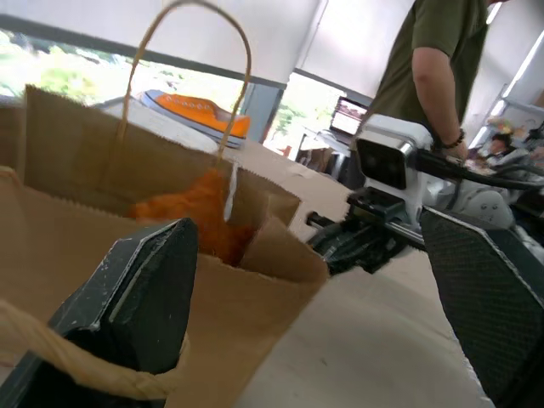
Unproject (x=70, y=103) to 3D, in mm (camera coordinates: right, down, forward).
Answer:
(-140, -71, 234)

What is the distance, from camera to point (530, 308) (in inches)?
2.36

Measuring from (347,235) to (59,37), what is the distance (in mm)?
636

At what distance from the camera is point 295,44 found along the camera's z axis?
1.22 meters

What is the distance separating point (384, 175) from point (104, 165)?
0.21 meters

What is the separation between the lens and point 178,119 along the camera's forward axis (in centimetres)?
75.2

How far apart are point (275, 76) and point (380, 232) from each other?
109.1 centimetres

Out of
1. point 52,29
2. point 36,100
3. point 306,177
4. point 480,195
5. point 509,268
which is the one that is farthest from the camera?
point 306,177

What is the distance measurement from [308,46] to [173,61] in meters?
0.63

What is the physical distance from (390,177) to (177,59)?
763mm

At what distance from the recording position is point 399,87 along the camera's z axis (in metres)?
0.94

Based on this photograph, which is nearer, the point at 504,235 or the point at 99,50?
the point at 504,235

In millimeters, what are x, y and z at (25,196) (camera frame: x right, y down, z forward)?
(-104, -3, 141)

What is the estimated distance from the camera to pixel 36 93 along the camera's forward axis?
0.23 meters

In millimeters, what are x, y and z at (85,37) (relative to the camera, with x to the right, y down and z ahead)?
(-355, -319, 639)

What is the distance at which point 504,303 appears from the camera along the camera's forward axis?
0.215ft

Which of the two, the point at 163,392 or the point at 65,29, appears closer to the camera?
the point at 163,392

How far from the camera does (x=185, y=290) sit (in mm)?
90

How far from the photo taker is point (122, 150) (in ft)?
0.83

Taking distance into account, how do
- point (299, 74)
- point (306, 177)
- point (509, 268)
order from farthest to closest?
1. point (299, 74)
2. point (306, 177)
3. point (509, 268)

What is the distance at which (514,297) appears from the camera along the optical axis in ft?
0.21

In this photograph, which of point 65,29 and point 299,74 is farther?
point 299,74

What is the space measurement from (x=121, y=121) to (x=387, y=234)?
0.701 ft
